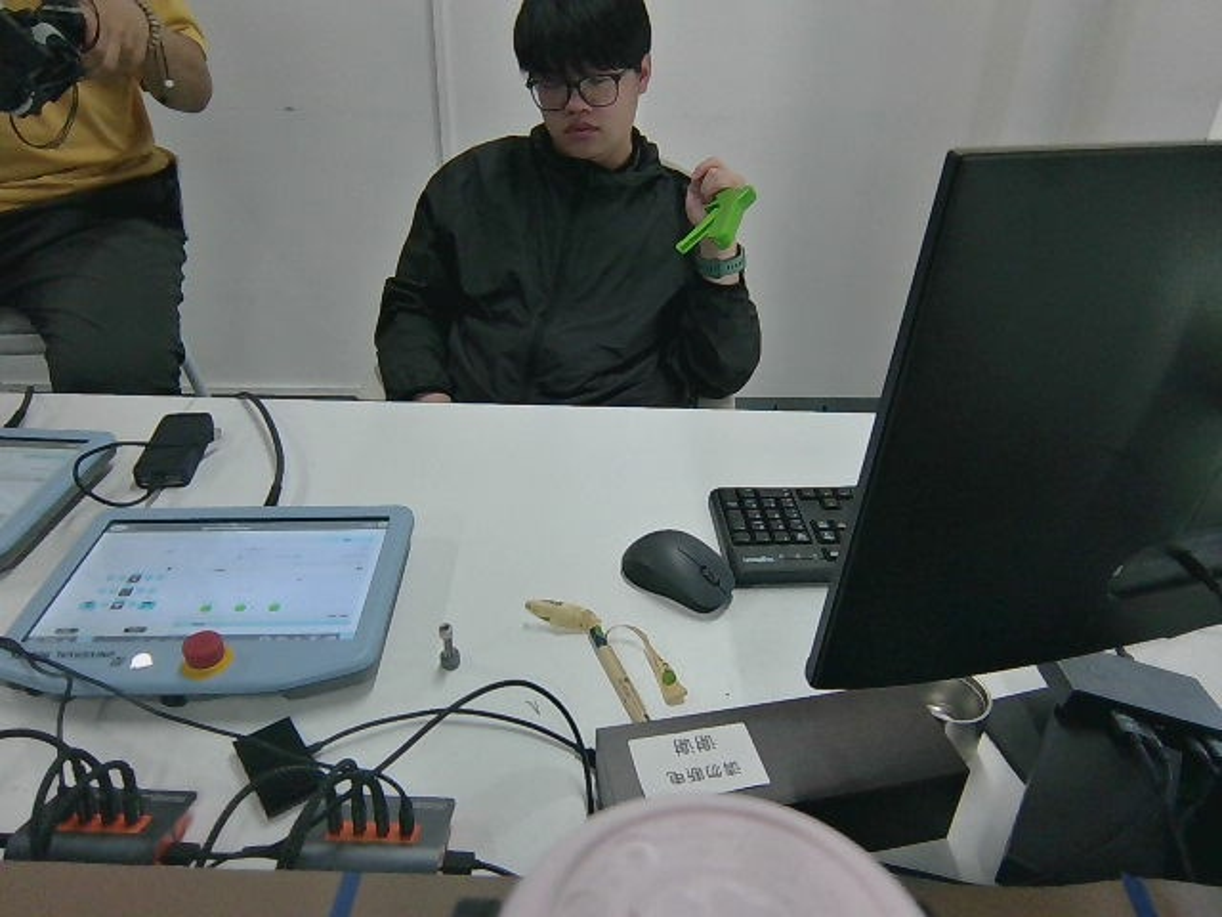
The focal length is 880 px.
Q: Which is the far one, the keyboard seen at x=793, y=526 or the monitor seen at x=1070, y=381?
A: The keyboard.
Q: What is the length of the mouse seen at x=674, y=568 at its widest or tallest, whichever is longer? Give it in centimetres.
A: 10.1 centimetres.
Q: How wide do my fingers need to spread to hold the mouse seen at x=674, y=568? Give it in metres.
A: 0.062 metres.
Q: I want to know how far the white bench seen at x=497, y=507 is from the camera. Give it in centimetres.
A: 90.3 centimetres.
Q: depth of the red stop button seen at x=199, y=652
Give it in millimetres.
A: 653 millimetres.
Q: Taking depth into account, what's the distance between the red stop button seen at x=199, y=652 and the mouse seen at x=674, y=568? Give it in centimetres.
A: 38.7 centimetres.
